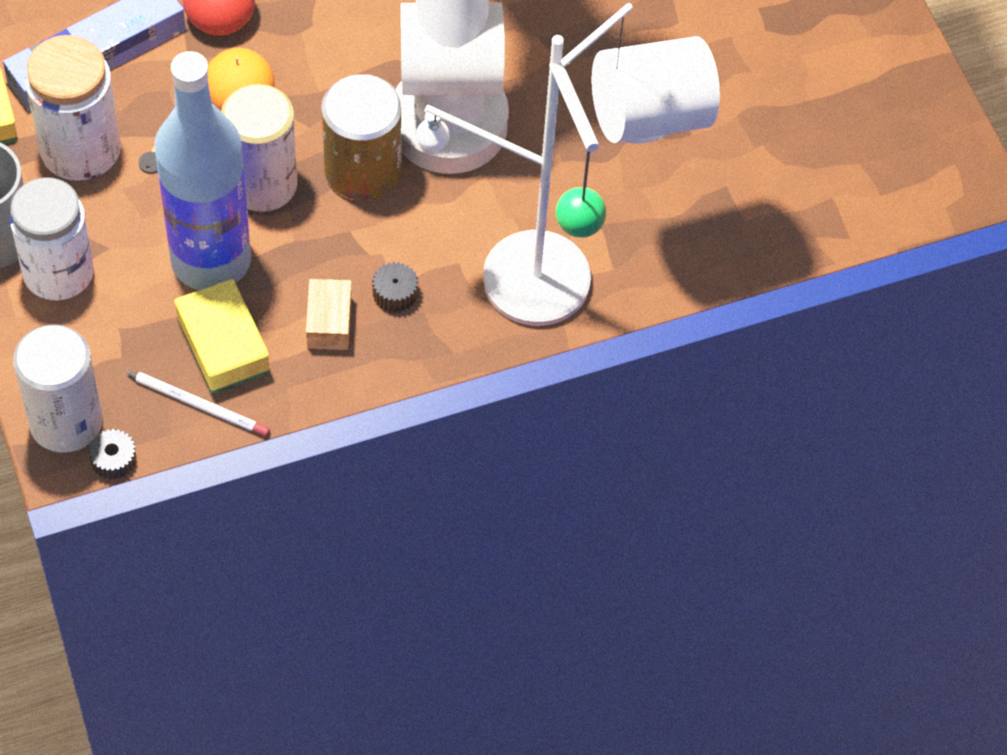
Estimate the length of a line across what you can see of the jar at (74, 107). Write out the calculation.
Real span ≈ 7.6 cm
Opposite edges: (32, 116), (113, 99)
Apparent span = sqrt((113 - 32)^2 + (116 - 99)^2) = 83 px
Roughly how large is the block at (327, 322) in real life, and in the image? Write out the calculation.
Real span ≈ 6.4 cm
Opposite edges: (327, 348), (329, 280)
Apparent span = sqrt((329 - 327)^2 + (348 - 280)^2) = 68 px
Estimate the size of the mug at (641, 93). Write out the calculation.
Real span ≈ 11.3 cm
Opposite edges: (594, 101), (717, 82)
Apparent span = sqrt((717 - 594)^2 + (101 - 82)^2) = 124 px
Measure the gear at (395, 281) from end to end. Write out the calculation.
Real span ≈ 4.6 cm
Opposite edges: (395, 263), (395, 312)
Apparent span = 312 - 263 = 49 px
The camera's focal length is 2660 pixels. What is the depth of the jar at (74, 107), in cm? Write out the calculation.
Distance from the camera = focal length * real span / apparent span = 2660 * 7.6 / 83 = 243.6 cm
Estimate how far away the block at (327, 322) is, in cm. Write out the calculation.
Distance from the camera = focal length * real span / apparent span = 2660 * 6.4 / 68 = 250.4 cm
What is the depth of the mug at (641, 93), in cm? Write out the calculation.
Distance from the camera = focal length * real span / apparent span = 2660 * 11.3 / 124 = 242.4 cm
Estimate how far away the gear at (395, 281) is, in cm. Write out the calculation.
Distance from the camera = focal length * real span / apparent span = 2660 * 4.6 / 49 = 249.7 cm
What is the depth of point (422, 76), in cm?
244.1
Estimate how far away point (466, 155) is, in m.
2.530
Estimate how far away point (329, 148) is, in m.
2.484
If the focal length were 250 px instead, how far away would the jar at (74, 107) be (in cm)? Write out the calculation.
Distance from the camera = focal length * real span / apparent span = 250 * 7.6 / 83 = 22.9 cm
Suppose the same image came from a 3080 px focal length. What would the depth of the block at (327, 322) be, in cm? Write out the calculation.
Distance from the camera = focal length * real span / apparent span = 3080 * 6.4 / 68 = 289.9 cm
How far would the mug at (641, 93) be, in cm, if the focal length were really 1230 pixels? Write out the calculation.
Distance from the camera = focal length * real span / apparent span = 1230 * 11.3 / 124 = 112.1 cm
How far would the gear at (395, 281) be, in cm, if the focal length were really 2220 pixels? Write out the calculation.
Distance from the camera = focal length * real span / apparent span = 2220 * 4.6 / 49 = 208.4 cm
